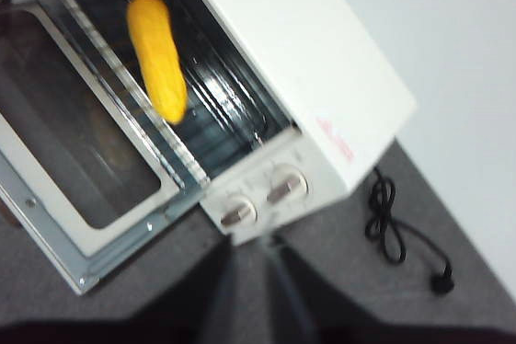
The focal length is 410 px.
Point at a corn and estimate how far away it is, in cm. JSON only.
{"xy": [157, 56], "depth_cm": 39.3}
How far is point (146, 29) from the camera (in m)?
0.40
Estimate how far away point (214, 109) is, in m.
0.54
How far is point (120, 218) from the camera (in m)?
0.39
